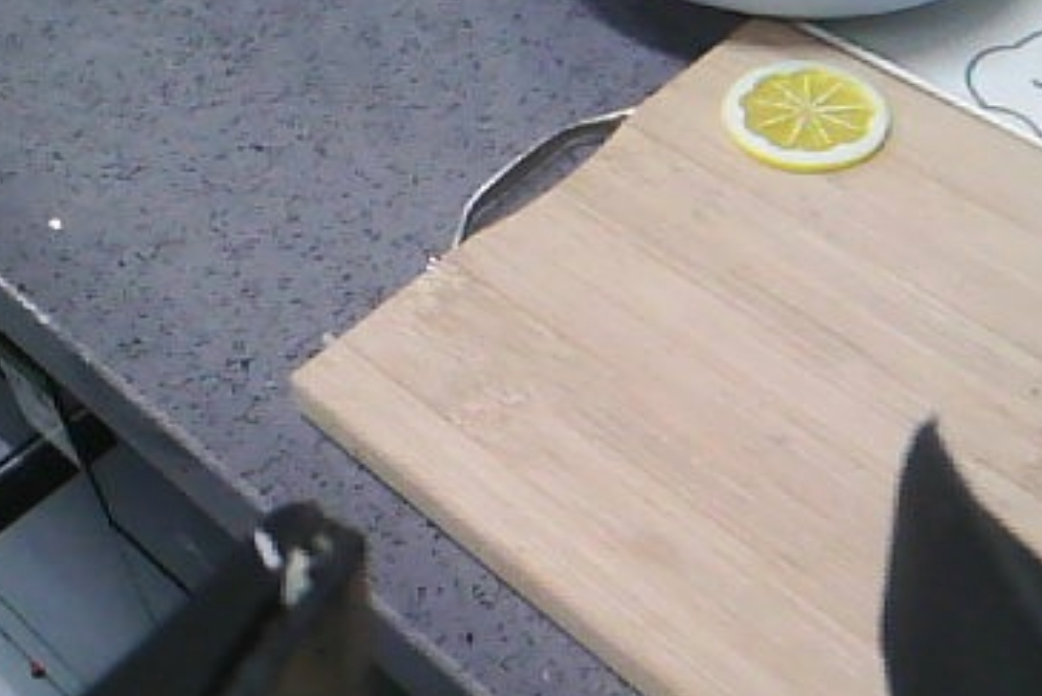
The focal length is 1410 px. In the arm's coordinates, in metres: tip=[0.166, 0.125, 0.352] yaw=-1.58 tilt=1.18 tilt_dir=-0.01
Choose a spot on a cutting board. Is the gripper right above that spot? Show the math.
Cutting board: at (659, 388)
Where the gripper would land: below the picture
Offset right in the picture ≈ 0.014 m
Offset up in the picture ≈ 0.206 m
Picture right, in the arm's axes = (cos(yaw), sin(yaw)) = (cos(-1.58), sin(-1.58)) = (-0.009, -1.000)
Picture up, in the arm's axes = (-sin(yaw), cos(yaw)) = (1.000, -0.009)
Move = offset right × picture right + offset up × picture up = 0.014 × (-0.009, -1.000) + 0.206 × (1.000, -0.009) = (0.206, -0.016) m
Target = tip + move = (0.166, 0.125) + (0.206, -0.016) = (0.372, 0.109) m
Distance to move = √(0.206² + (-0.016)²) = 0.207 m
Lined up (within 0.02 m)? 0.207 ≥ 0.02, so no
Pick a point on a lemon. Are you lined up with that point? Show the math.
Lemon: at (805, 116)
Where the gripper would land: below the picture
Offset right in the picture ≈ 0.070 m
Offset up in the picture ≈ 0.323 m
Picture right, in the arm's axes = (cos(yaw), sin(yaw)) = (cos(-1.58), sin(-1.58)) = (-0.009, -1.000)
Picture up, in the arm's axes = (-sin(yaw), cos(yaw)) = (1.000, -0.009)
Move = offset right × picture right + offset up × picture up = 0.070 × (-0.009, -1.000) + 0.323 × (1.000, -0.009) = (0.322, -0.073) m
Target = tip + move = (0.166, 0.125) + (0.322, -0.073) = (0.488, 0.052) m
Distance to move = √(0.322² + (-0.073)²) = 0.330 m
Lined up (within 0.02 m)? 0.330 ≥ 0.02, so no
